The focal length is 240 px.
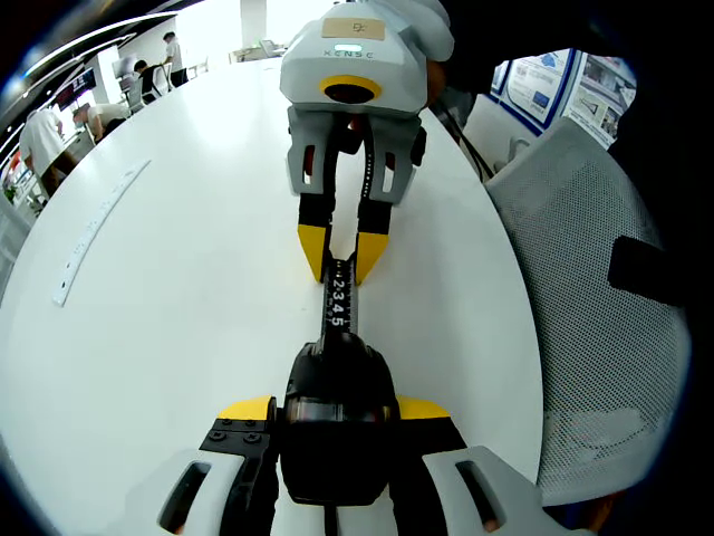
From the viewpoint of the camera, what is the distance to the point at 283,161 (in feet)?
0.902

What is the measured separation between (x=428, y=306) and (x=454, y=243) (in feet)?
0.276

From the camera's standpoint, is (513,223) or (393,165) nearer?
(393,165)

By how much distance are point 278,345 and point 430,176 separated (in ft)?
0.914

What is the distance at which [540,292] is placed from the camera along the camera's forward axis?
212 mm

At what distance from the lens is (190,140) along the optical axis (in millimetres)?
318

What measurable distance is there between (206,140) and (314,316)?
0.385 meters

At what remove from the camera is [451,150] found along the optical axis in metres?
0.341

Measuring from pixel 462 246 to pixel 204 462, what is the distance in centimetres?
26.3

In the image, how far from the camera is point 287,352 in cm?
16.2

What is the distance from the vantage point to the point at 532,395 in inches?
5.98

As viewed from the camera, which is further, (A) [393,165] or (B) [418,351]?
(B) [418,351]

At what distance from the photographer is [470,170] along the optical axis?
31.4 cm

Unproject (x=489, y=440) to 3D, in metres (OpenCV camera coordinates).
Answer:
(0.117, 0.128, 0.134)

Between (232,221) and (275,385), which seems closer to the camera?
(275,385)

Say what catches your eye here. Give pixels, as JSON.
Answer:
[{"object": "grey mesh chair", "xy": [591, 335]}]

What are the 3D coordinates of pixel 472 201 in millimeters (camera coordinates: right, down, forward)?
(169, -109, 270)

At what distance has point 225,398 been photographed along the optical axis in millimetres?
140
